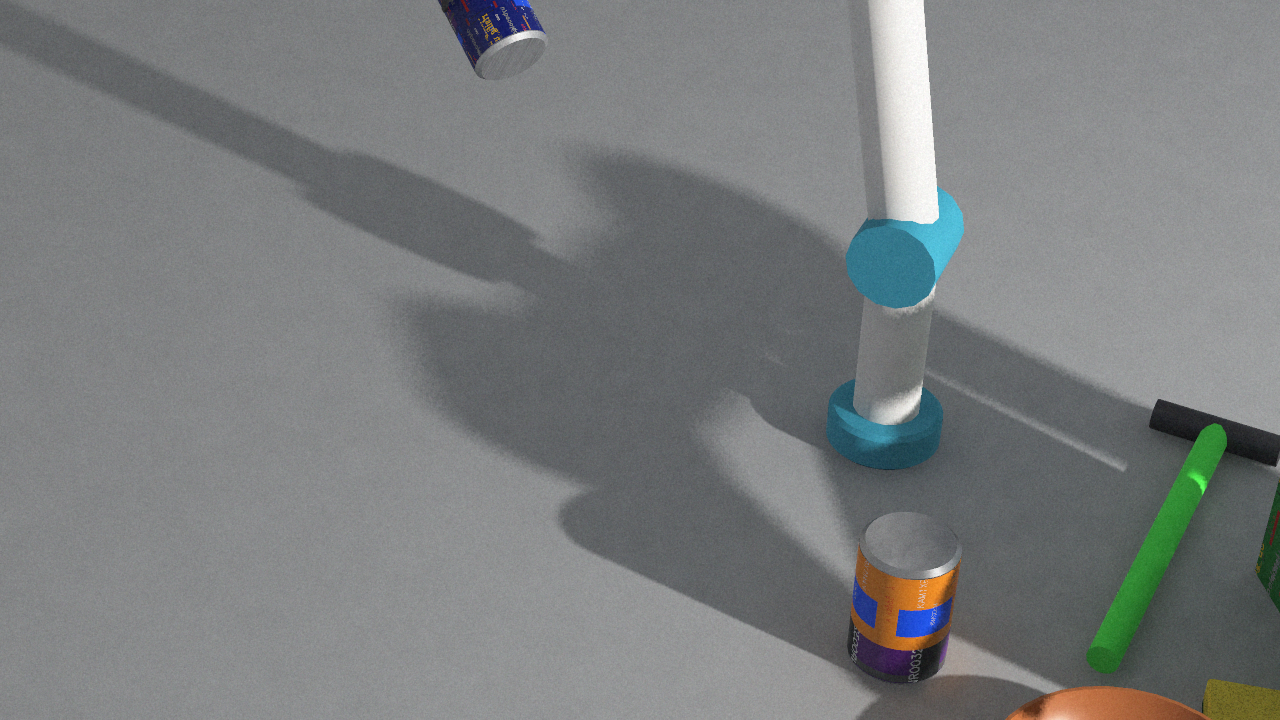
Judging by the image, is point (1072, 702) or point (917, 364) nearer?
point (1072, 702)

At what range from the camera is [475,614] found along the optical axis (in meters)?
1.509

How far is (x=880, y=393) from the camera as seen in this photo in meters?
1.647

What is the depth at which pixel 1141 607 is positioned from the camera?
1.504 meters

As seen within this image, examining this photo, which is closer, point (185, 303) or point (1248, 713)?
point (1248, 713)

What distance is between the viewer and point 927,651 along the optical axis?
1.439 metres

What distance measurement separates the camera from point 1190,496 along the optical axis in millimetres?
1612

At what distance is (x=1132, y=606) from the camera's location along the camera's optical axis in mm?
1498

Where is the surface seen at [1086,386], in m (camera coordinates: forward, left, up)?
(1.778, -0.402, -0.024)

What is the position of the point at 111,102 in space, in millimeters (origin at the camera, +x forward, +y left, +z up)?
(2176, 582, 283)

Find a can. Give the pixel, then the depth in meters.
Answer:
(903, 597), 1.405 meters

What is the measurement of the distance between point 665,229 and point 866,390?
39.9 centimetres

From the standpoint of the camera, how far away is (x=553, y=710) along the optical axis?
1427 millimetres

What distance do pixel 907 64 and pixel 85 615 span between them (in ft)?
2.453

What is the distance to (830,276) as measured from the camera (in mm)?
1919

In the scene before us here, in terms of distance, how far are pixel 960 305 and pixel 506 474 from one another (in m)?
0.499

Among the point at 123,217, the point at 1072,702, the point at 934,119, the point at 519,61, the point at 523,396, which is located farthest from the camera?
the point at 934,119

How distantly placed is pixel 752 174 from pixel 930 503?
559 mm
